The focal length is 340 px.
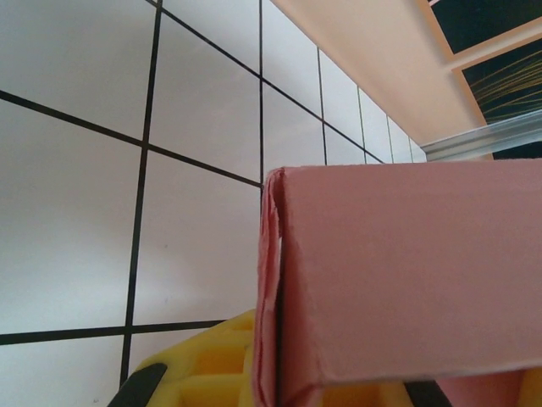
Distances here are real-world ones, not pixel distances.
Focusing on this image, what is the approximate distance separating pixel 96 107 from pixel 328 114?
261 millimetres

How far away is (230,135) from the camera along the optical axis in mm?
249

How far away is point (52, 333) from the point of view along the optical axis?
14.1cm

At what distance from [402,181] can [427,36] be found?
43.7cm

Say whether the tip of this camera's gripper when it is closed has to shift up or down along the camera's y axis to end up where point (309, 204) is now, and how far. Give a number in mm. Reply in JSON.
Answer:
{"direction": "up", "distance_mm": 34}

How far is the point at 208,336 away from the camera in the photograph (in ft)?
0.25

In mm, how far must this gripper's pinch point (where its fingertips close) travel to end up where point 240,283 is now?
137

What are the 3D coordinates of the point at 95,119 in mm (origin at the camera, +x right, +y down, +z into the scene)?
(-91, -44, 173)

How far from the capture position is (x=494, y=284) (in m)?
0.06

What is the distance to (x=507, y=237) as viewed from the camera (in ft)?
0.22

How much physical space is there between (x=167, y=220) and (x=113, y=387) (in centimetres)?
8.6

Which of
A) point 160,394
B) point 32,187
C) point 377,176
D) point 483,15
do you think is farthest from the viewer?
point 483,15

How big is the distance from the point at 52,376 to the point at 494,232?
0.17 m

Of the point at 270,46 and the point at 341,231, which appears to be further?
the point at 270,46

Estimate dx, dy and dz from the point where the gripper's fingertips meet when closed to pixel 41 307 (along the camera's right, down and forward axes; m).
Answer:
(-0.098, 0.009, 0.046)

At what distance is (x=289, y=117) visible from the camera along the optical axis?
0.32 m

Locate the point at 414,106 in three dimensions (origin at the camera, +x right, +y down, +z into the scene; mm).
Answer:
(245, -167, 562)

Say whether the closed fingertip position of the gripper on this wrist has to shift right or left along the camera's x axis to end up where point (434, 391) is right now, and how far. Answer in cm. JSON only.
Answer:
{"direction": "right", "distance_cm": 2.6}

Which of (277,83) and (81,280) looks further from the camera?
(277,83)

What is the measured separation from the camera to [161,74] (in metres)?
0.21

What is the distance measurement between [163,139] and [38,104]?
6.5cm

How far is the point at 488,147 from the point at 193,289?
68.1 centimetres

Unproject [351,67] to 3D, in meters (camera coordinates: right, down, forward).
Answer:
(0.111, -0.188, 0.454)

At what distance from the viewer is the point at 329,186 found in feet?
0.25

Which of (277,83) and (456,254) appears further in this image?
(277,83)

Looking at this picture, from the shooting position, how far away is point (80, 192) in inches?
6.31

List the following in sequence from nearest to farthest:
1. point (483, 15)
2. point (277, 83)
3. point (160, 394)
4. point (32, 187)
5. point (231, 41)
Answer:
point (160, 394), point (32, 187), point (231, 41), point (277, 83), point (483, 15)
